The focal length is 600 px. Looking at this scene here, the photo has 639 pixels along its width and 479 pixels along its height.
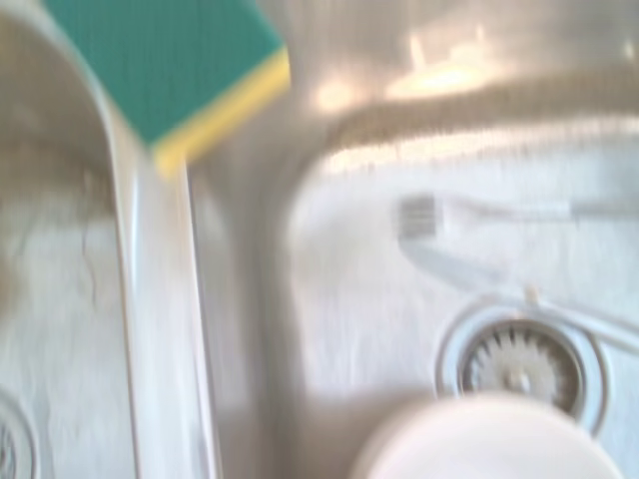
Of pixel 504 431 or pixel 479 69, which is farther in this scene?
pixel 479 69

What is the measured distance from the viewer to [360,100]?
429mm

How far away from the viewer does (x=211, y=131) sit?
0.732 ft

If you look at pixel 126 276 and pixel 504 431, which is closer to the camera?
pixel 126 276

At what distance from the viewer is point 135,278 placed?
0.716 feet

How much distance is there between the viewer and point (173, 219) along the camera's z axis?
224 mm

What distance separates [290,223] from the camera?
415 millimetres

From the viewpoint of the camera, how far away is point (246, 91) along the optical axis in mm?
220

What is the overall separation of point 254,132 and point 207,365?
0.236m

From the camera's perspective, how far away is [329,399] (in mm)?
400

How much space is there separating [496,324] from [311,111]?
0.649 feet

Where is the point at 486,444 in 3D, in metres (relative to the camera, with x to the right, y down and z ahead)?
(0.084, 0.107, 0.321)

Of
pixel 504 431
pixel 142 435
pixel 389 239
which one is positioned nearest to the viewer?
pixel 142 435

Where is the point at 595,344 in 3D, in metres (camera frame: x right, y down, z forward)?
(0.183, 0.070, 0.413)

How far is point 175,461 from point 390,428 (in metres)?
0.144

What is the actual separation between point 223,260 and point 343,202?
3.67 inches

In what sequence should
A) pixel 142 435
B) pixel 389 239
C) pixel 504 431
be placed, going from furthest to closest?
pixel 389 239
pixel 504 431
pixel 142 435

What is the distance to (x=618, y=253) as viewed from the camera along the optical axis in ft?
1.384

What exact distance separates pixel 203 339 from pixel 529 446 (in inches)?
7.69

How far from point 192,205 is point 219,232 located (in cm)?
17.6

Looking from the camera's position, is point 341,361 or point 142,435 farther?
point 341,361

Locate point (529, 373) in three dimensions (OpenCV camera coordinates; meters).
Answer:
(0.137, 0.089, 0.409)

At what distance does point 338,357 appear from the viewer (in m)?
0.405
